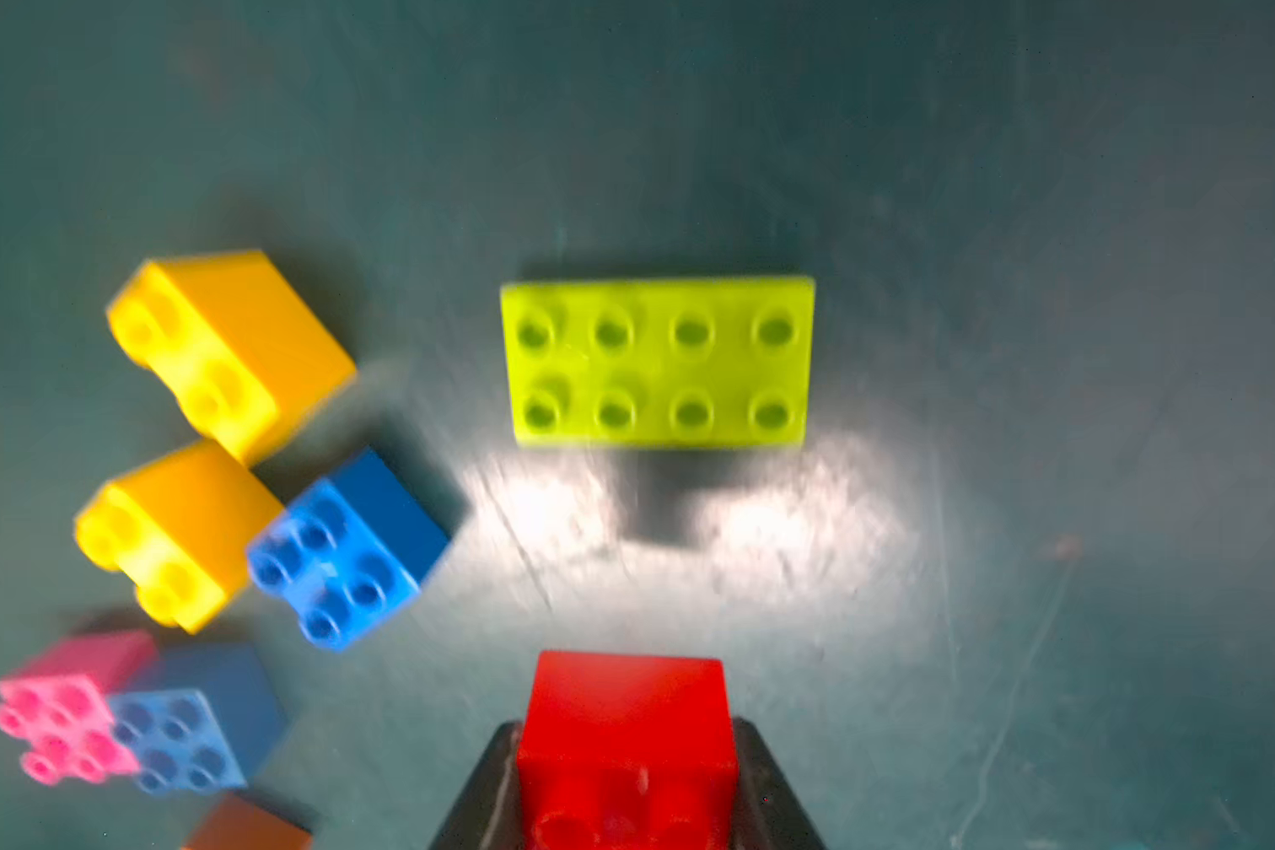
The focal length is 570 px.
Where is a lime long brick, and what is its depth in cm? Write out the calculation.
Pixel: (639, 363)
Endpoints: (508, 369), (809, 360)
Size in pixels = sqrt((809 - 508)^2 + (369 - 360)^2) = 301 px
True size ≈ 6.1 cm
Depth = focal length * true size / size in pixels = 570 * 6.1 / 301 = 11.6 cm
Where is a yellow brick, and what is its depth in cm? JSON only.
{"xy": [212, 320], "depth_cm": 11.4}
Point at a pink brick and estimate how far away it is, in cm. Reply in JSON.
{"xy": [55, 713], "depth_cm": 16.2}
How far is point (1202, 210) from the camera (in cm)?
11.0
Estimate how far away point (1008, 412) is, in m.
0.126
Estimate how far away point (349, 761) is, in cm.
18.5
